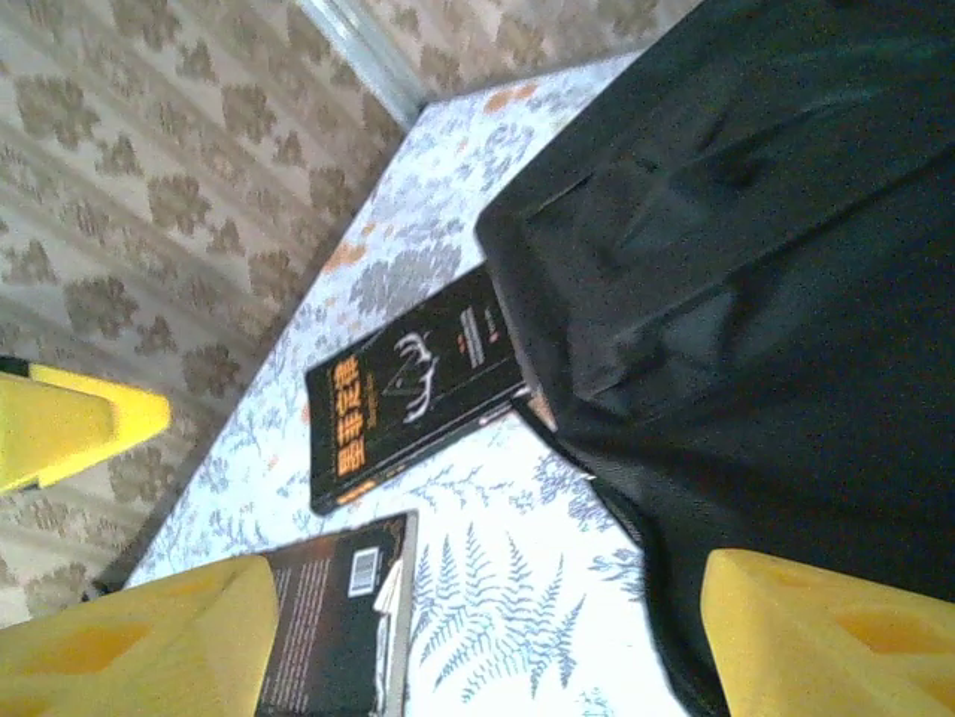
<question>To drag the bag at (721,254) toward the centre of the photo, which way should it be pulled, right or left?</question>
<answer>Left.</answer>
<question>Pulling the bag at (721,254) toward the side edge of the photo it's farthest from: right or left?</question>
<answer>Left.</answer>
